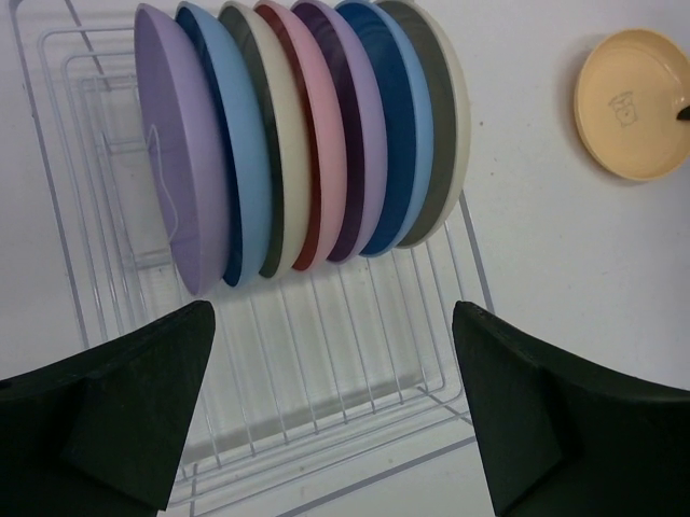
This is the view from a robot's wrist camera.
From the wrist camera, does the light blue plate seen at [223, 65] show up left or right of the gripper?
left

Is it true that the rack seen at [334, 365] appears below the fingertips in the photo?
yes

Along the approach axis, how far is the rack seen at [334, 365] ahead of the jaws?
~108 mm

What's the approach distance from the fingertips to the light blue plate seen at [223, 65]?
~145 mm

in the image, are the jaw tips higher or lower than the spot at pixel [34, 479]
higher

